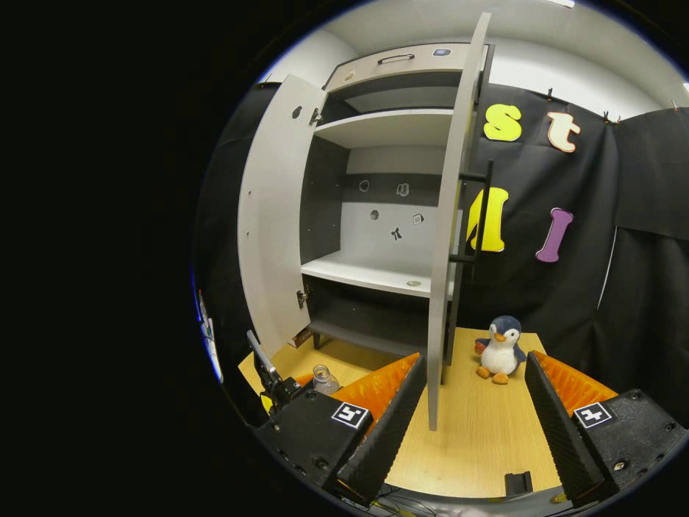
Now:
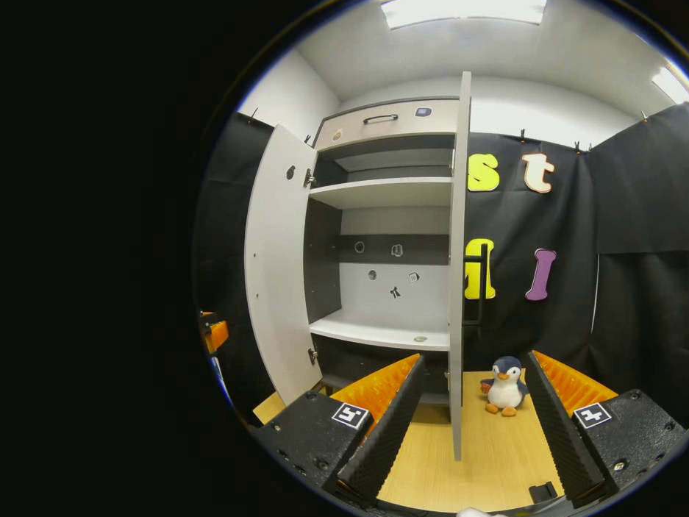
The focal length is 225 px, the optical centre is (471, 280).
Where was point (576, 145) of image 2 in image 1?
[605, 115]
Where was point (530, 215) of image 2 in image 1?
[550, 172]
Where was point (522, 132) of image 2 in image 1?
[549, 91]
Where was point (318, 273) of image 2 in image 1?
[318, 211]
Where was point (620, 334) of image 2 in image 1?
[626, 313]
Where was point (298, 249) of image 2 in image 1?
[298, 188]
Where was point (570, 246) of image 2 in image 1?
[589, 212]
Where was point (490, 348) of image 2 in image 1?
[490, 306]
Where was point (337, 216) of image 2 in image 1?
[345, 155]
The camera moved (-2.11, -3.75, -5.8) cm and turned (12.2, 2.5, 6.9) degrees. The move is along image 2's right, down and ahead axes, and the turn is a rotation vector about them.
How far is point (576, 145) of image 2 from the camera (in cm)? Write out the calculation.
In image 1: (605, 115)
Lens distortion: too large to triangulate
Depth by eye ≈ 92.5 cm
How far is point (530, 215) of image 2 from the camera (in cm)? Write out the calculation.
In image 1: (550, 172)
Lens distortion: too large to triangulate
Depth by eye ≈ 98.1 cm
